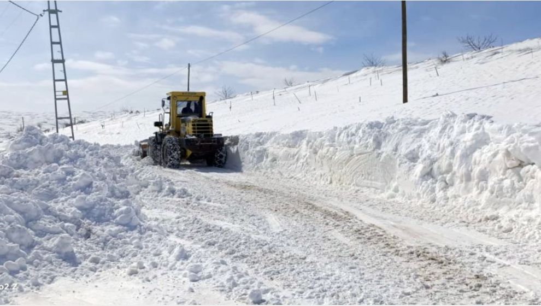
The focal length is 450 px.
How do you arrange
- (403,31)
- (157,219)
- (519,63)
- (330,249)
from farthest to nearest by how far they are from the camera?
(519,63) > (403,31) > (157,219) > (330,249)

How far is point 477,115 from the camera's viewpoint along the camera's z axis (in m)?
10.5

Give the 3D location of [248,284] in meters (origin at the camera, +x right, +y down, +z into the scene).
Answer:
(-0.24, 1.45, 4.96)

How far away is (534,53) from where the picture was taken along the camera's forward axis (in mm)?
23438

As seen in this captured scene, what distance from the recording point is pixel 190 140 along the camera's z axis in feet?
52.6

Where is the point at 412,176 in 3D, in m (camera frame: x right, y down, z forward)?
(3.17, 0.53, 10.07)

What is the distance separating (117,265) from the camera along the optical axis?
18.2ft

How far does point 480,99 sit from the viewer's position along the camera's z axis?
14359mm

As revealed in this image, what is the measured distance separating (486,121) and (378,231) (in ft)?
14.4

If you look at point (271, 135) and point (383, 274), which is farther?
point (271, 135)

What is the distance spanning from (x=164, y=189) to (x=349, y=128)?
19.3 feet

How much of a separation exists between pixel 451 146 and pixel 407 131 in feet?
6.20

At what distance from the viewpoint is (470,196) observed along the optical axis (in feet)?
28.2

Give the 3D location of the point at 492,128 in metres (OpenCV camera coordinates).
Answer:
(4.55, -0.50, 9.25)

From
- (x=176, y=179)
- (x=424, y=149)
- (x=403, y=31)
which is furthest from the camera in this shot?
(x=403, y=31)

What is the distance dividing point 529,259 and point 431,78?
21388 mm

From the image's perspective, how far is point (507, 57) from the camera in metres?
25.6

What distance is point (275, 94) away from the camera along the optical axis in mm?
43219

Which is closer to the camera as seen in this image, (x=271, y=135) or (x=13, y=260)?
(x=13, y=260)

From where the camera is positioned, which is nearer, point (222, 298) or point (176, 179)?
point (222, 298)

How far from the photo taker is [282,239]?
22.7ft

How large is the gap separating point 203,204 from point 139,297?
186 inches

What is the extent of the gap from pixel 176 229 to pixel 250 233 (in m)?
1.16
